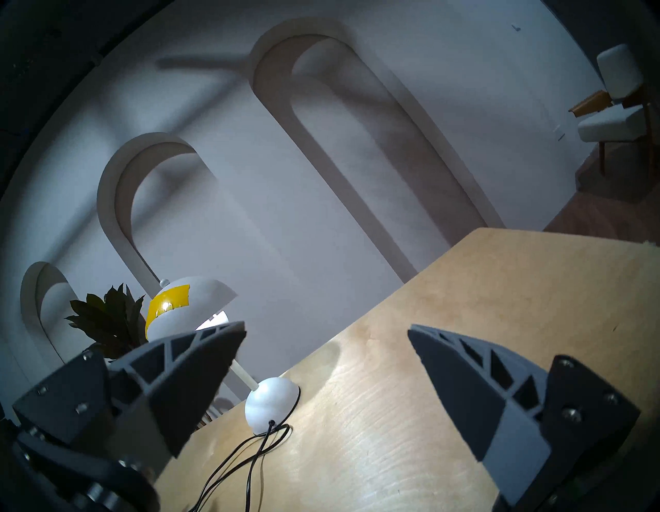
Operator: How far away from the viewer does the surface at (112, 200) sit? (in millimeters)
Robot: 1568 mm.
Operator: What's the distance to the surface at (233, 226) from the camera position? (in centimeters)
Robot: It's roughly 165.9 cm from the lens.
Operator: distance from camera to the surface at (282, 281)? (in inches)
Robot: About 66.7 in.
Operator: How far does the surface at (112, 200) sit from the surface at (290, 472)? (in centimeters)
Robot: I get 206.2 cm.
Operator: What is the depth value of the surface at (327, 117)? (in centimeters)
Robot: The depth is 169.4 cm.
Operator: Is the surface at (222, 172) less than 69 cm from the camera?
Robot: No
